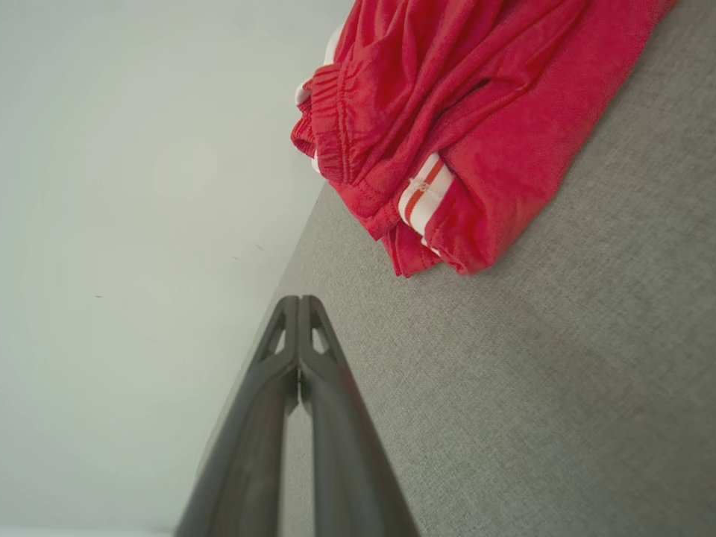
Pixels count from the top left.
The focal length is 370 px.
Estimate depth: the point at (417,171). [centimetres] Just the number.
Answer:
17.5
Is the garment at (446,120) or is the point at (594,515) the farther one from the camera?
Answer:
garment at (446,120)
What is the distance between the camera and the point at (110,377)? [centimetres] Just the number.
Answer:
67.3
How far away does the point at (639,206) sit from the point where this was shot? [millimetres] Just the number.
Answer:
129
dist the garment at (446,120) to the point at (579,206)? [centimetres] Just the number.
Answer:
6.4
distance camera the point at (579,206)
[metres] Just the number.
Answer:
0.147
